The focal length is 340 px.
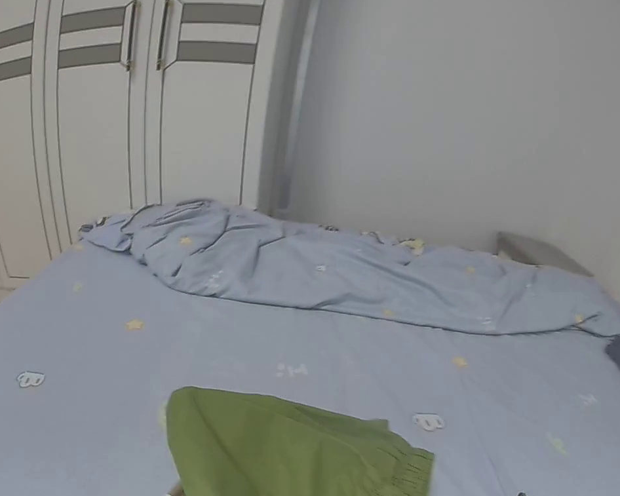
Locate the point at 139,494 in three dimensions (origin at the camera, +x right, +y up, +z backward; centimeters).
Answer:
(-20.1, -25.4, -29.1)

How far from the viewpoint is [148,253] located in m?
0.777

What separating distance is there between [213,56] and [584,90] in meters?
1.758

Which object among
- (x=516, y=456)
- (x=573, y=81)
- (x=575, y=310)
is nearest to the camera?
(x=516, y=456)

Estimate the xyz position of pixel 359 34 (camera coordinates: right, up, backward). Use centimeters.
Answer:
(18.9, 96.4, -145.0)

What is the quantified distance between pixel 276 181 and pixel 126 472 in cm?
148.9

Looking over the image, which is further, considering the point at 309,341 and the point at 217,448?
the point at 309,341

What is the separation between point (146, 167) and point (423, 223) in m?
1.300

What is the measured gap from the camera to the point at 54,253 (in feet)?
4.199

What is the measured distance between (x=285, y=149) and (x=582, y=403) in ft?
4.981

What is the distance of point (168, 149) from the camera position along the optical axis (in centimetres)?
114.1

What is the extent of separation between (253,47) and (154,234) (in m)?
0.642

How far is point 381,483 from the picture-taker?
0.249m

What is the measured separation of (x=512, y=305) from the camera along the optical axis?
0.759 meters

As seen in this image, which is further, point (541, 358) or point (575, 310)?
point (575, 310)

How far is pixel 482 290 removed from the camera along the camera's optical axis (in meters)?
0.788

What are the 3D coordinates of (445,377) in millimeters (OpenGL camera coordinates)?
(239, -221, -534)

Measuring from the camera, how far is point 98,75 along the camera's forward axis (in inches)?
41.00

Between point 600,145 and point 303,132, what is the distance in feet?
4.974

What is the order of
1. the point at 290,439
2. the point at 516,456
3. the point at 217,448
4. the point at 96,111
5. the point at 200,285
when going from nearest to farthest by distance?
the point at 217,448 → the point at 290,439 → the point at 516,456 → the point at 200,285 → the point at 96,111

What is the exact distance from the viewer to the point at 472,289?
2.573 ft

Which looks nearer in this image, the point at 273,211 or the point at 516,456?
the point at 516,456

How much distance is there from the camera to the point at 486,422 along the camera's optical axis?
43.6cm
